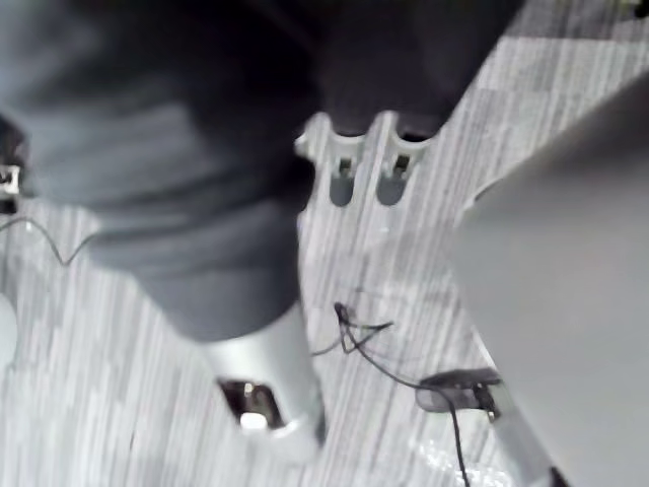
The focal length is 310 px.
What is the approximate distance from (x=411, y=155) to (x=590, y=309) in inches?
2.70

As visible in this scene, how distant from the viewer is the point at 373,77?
7.4cm

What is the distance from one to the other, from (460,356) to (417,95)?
1.978 feet

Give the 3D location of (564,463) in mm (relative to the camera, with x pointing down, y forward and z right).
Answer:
(63, 92, 73)

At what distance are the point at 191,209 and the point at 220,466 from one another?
2.902 feet

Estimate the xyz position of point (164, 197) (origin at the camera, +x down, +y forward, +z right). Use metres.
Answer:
(-0.011, 0.059, -0.029)

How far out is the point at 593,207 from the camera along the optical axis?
0.267 ft

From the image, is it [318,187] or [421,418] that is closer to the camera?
[421,418]

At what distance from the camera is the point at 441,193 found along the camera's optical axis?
626 millimetres

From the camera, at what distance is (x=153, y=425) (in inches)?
32.30

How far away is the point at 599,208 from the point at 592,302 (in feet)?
0.080

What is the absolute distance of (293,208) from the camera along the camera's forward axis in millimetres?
67

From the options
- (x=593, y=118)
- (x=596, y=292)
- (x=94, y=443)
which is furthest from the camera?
(x=94, y=443)

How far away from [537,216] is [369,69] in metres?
0.067

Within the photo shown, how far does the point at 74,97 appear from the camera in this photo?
0.221 feet

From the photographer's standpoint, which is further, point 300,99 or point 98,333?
point 98,333

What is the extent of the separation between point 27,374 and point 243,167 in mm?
1428

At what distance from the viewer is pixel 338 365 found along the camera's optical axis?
2.107 feet

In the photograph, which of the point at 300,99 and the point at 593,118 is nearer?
the point at 300,99

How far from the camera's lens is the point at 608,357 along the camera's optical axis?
7.7 cm

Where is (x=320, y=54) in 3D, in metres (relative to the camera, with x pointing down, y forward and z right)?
(-0.038, 0.060, 0.000)

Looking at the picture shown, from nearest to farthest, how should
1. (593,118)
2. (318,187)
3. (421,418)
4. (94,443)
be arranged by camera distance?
(593,118)
(421,418)
(318,187)
(94,443)

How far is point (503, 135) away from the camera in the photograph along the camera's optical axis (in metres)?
0.603
